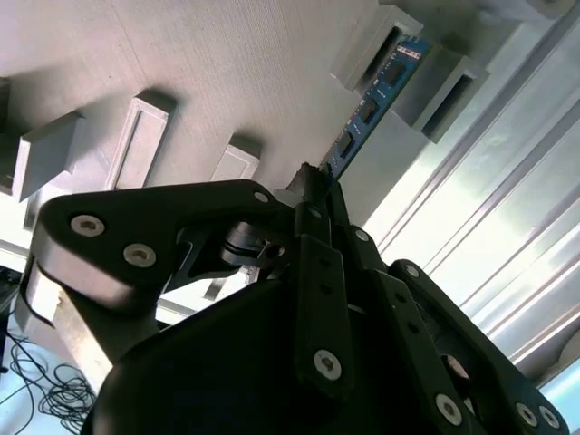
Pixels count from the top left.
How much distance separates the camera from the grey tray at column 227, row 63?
The grey tray at column 227, row 63 sits about 6.5in away.

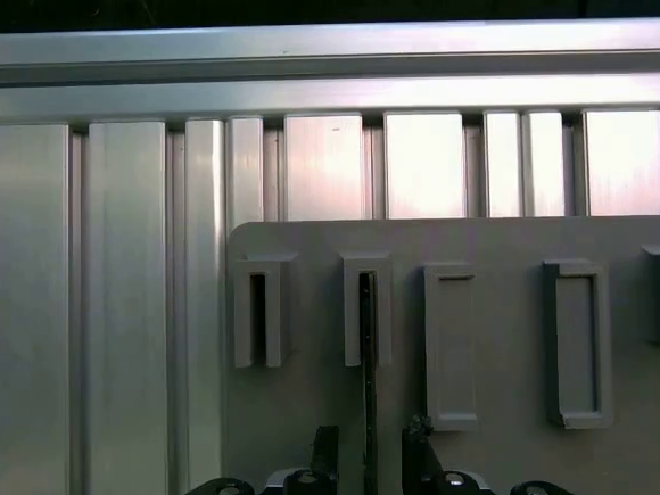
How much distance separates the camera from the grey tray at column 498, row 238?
The grey tray at column 498, row 238 sits about 6.6in away.

